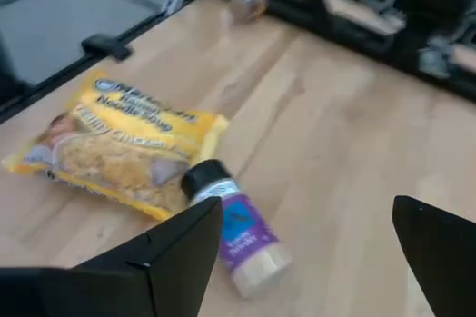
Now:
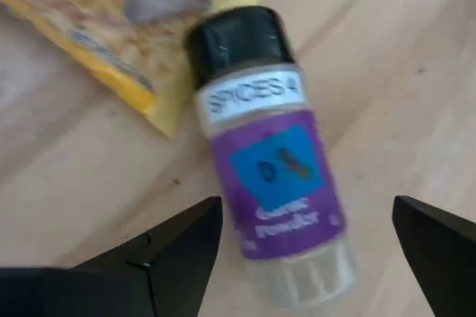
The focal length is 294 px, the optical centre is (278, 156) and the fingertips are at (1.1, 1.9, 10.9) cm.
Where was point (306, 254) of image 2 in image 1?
[253, 256]
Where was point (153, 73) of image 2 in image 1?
[169, 203]
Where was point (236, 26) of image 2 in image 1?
[200, 170]
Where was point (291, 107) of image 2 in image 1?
[231, 194]
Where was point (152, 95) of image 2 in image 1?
[169, 213]
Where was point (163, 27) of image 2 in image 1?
[169, 183]
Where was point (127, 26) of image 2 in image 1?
[154, 187]
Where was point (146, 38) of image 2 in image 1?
[162, 189]
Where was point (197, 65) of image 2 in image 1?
[187, 191]
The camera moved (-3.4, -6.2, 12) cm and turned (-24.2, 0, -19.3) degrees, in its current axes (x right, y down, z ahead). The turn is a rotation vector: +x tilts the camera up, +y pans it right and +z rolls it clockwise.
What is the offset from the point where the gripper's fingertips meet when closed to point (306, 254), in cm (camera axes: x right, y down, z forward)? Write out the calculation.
Match in image 1: (253, 256)
Lens distortion: small
With the camera's turn undone = (253, 256) rotated by (24.2, 0, 19.3) degrees = (244, 117)
Parallax in y = 117 − 254 = -137 px
Pixels from centre = 117 − 156 = -39 px
Depth = (focal length × move down − pixels from centre × move ahead) ÷ parallax = (294 × (-6.2) − (-39) × 12) ÷ (-137) = (-1822.8 − (-468)) ÷ (-137) = -1354.8 ÷ (-137) = 9.9 cm
Right of the camera = (x − centre x) × depth ÷ focal length = (306 − 278) × 9.9 ÷ 294 = 0.9 cm
Down from the camera = (y − centre y) × depth ÷ focal length = (254 − 156) × 9.9 ÷ 294 = 3.3 cm
From the fingertips = (right, down, depth) − fingertips = (0.9, 3.3, 9.9) − (1.1, 1.9, 10.9) = (-0.2, 1.4, -1.0) cm
If I closed now, would that point be between the fingertips? maybe
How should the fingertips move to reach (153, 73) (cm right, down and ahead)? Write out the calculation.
Match in image 1: (169, 203)
Lens distortion: small, but the parallax is too slight for a reliable depth
Depth by eye ≈ 11.9 cm
Right of the camera = (x − centre x) × depth ÷ focal length = (153 − 278) × 11.9 ÷ 294 = -5.1 cm
Down from the camera = (y − centre y) × depth ÷ focal length = (73 − 156) × 11.9 ÷ 294 = -3.4 cm
From the fingertips = (right, down, depth) − fingertips = (-5.1, -3.4, 11.9) − (1.1, 1.9, 10.9) = (-6.2, -5.3, 1.0) cm
If I closed now, would that point be between the fingertips? no
